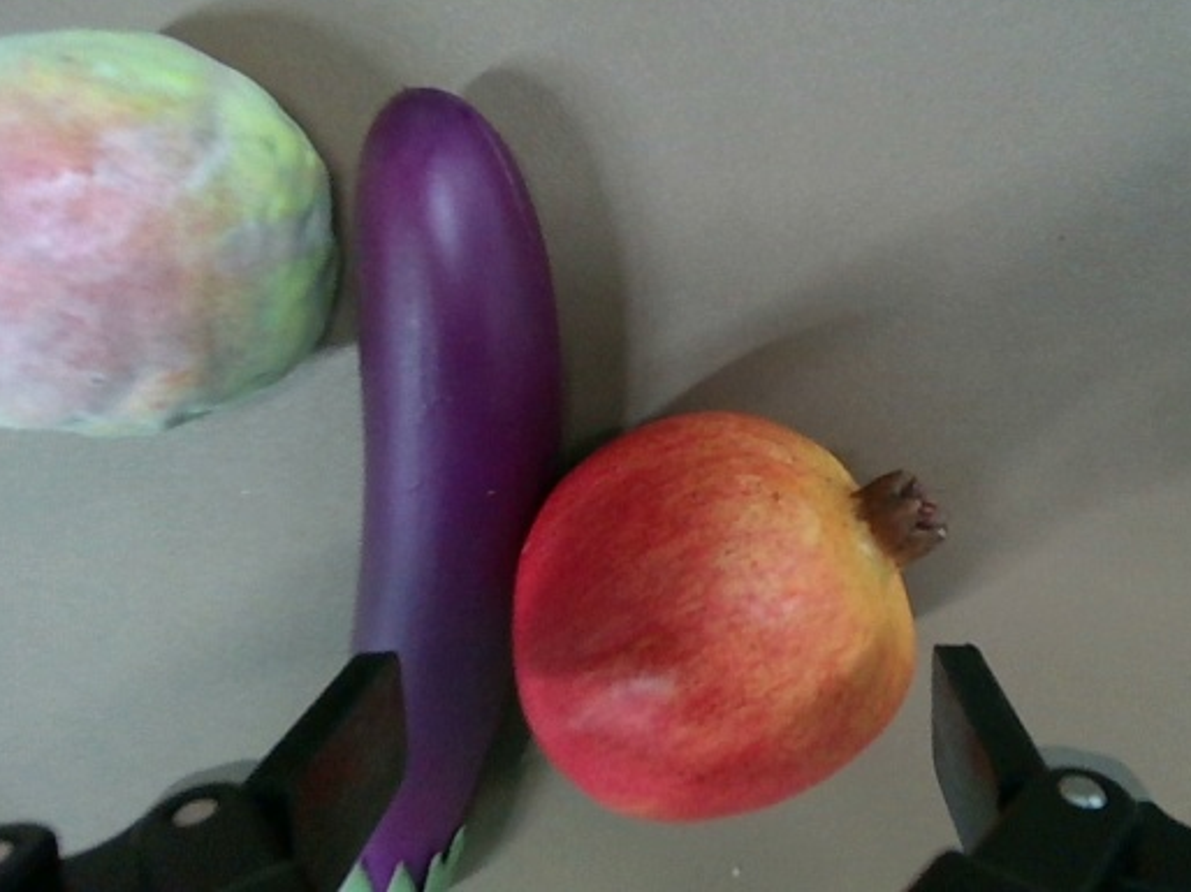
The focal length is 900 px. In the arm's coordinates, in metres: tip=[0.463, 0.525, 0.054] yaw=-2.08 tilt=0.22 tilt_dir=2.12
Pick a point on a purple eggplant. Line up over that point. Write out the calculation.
Purple eggplant: at (457, 429)
Going straight down, the gripper lands at: (669, 665)
Gap right in the picture ~ -0.038 m
Gap up in the picture ~ 0.042 m
Picture right, in the arm's axes = (cos(yaw), sin(yaw)) = (cos(-2.08), sin(-2.08)) = (-0.487, -0.873)
Picture up, in the arm's axes = (-sin(yaw), cos(yaw)) = (0.873, -0.487)
Move = gap right * picture right + gap up * picture up = -0.038 * (-0.487, -0.873) + 0.042 * (0.873, -0.487) = (0.055, 0.013) m
Goal = tip + move = (0.463, 0.525) + (0.055, 0.013) = (0.518, 0.538) m
Distance to move = sqrt(0.055**2 + 0.013**2) = 0.057 m
Lined up already (within 0.02 m)? 0.057 >= 0.02, so no
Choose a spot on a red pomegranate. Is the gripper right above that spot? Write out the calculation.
Red pomegranate: at (710, 612)
Going straight down, the gripper lands at: (669, 665)
Gap right in the picture ~ 0.010 m
Gap up in the picture ~ 0.021 m
Picture right, in the arm's axes = (cos(yaw), sin(yaw)) = (cos(-2.08), sin(-2.08)) = (-0.487, -0.873)
Picture up, in the arm's axes = (-sin(yaw), cos(yaw)) = (0.873, -0.487)
Move = gap right * picture right + gap up * picture up = 0.010 * (-0.487, -0.873) + 0.021 * (0.873, -0.487) = (0.013, -0.019) m
Goal = tip + move = (0.463, 0.525) + (0.013, -0.019) = (0.476, 0.506) m
Distance to move = sqrt(0.013**2 + (-0.019)**2) = 0.023 m
Lined up (within 0.02 m)? 0.023 >= 0.02, so no
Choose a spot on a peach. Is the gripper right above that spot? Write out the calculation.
Peach: at (147, 232)
Going straight down, the gripper lands at: (669, 665)
Gap right in the picture ~ -0.078 m
Gap up in the picture ~ 0.081 m
Picture right, in the arm's axes = (cos(yaw), sin(yaw)) = (cos(-2.08), sin(-2.08)) = (-0.487, -0.873)
Picture up, in the arm's axes = (-sin(yaw), cos(yaw)) = (0.873, -0.487)
Move = gap right * picture right + gap up * picture up = -0.078 * (-0.487, -0.873) + 0.081 * (0.873, -0.487) = (0.109, 0.029) m
Goal = tip + move = (0.463, 0.525) + (0.109, 0.029) = (0.572, 0.554) m
Distance to move = sqrt(0.109**2 + 0.029**2) = 0.113 m
Lined up (within 0.02 m)? 0.113 >= 0.02, so no
